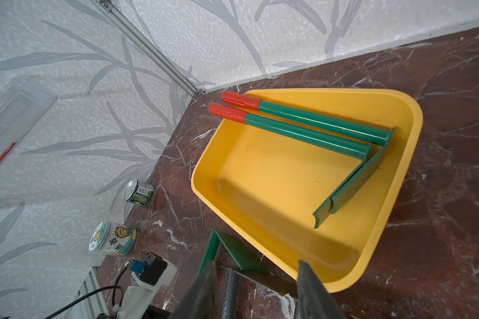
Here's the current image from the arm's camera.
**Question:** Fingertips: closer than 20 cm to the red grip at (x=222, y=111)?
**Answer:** no

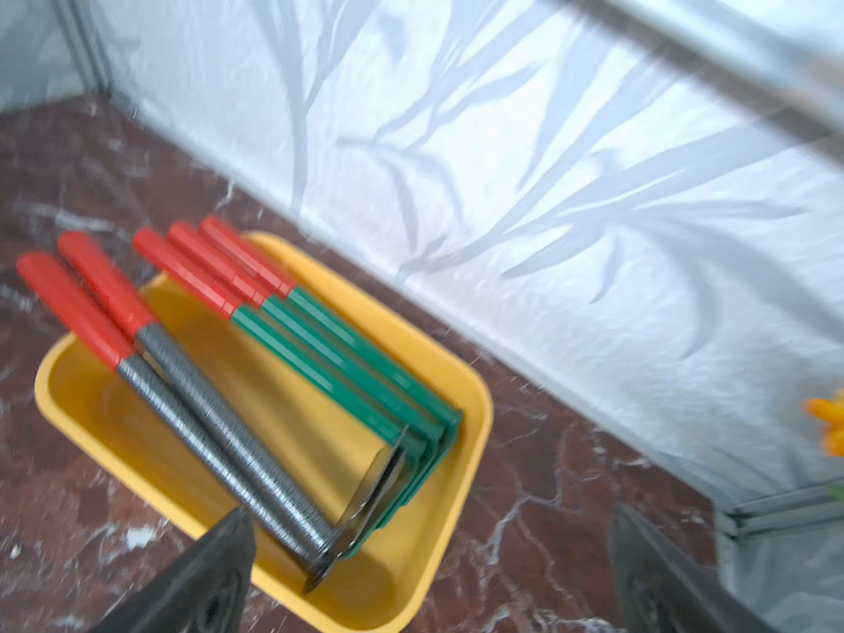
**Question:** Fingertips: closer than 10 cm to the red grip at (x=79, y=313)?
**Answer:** no

